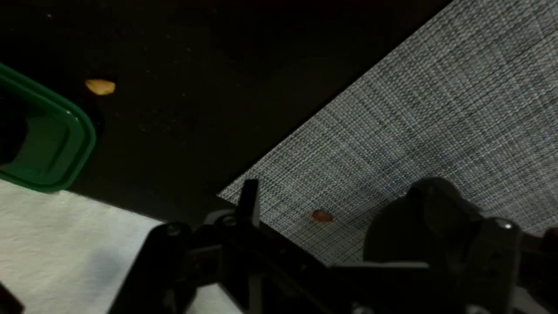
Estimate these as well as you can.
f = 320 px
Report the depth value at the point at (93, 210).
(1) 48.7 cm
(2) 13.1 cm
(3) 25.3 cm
(3)
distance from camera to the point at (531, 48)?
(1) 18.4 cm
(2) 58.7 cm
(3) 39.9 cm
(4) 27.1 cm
(1)
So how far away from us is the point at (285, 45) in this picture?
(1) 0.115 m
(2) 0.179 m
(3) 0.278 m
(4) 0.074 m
(2)
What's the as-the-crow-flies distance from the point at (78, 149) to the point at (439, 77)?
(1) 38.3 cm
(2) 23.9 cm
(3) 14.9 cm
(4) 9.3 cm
(2)
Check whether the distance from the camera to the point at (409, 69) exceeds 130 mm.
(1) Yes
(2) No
(1)
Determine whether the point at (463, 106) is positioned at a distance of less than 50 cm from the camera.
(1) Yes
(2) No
(1)
